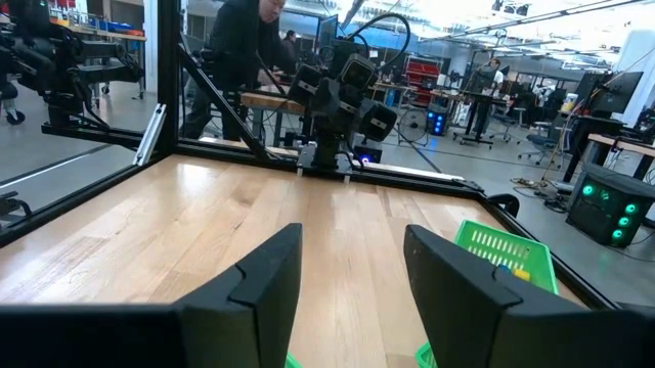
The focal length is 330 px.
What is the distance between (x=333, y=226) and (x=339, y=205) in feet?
0.29

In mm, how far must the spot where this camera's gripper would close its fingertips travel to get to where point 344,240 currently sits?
394

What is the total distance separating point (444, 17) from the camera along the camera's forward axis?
4.65m

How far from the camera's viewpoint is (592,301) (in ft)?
1.41

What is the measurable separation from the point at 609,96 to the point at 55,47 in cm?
408.7

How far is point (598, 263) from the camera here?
249.8 cm

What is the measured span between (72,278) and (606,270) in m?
3.16

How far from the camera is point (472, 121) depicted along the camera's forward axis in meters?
4.94

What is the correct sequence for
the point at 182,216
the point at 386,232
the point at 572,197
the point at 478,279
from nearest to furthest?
the point at 478,279 → the point at 182,216 → the point at 386,232 → the point at 572,197

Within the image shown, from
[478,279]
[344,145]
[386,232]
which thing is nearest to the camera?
[478,279]

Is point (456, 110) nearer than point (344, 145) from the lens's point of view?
No

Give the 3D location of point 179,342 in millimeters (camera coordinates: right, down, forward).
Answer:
(-16, 17, 35)

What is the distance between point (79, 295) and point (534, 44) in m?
5.75

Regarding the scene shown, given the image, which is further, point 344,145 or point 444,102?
point 444,102

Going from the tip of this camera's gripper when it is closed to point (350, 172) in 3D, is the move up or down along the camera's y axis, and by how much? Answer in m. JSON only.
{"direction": "up", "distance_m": 0.044}

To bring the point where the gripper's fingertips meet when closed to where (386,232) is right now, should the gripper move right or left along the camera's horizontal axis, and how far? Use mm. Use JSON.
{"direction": "right", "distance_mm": 88}

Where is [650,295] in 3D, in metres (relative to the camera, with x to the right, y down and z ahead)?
(2.145, 0.744, 2.182)

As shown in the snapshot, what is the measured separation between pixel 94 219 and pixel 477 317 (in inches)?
20.11

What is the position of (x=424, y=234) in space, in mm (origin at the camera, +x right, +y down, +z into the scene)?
(28, 14, 94)

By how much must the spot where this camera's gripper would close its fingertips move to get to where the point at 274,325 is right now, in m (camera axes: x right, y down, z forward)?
(-0.022, 0.013, -0.036)

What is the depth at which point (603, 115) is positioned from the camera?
318.3 centimetres

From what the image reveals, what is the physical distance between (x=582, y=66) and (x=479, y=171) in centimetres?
246.3

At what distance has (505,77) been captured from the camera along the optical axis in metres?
4.81

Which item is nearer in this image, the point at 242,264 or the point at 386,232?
the point at 242,264

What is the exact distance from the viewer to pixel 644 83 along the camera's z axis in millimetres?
2821

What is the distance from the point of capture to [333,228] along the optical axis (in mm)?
530

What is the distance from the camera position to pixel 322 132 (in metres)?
0.73
